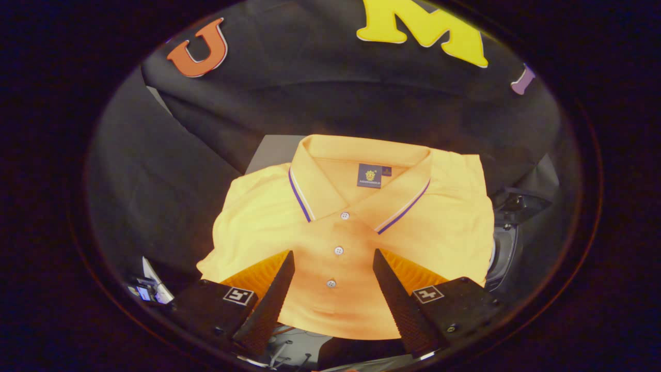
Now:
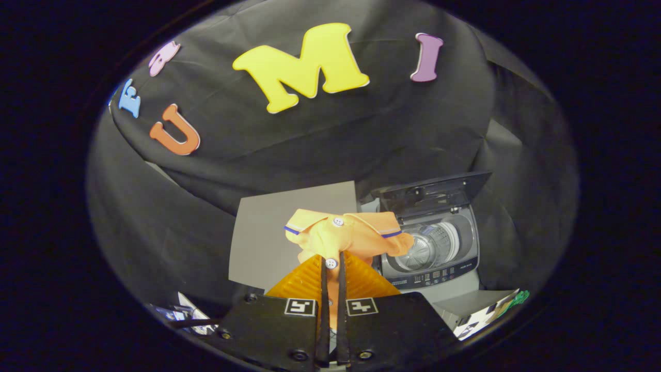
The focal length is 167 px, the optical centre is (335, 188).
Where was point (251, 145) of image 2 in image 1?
[297, 75]
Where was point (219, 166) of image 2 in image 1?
[238, 97]
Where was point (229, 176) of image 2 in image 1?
[244, 114]
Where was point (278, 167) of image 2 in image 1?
[315, 114]
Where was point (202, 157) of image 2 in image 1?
[218, 82]
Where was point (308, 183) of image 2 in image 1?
hidden
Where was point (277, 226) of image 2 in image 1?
hidden
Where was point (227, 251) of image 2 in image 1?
[211, 209]
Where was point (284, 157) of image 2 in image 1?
[331, 103]
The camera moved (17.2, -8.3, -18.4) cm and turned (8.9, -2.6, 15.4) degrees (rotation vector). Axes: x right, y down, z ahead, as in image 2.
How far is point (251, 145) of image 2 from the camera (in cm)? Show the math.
Match in image 1: (297, 75)
Lens distortion: too large to triangulate
Depth by eye ≈ 63.0 cm
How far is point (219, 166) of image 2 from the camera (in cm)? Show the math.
Match in image 1: (238, 97)
Lens distortion: too large to triangulate
Depth by eye ≈ 70.2 cm
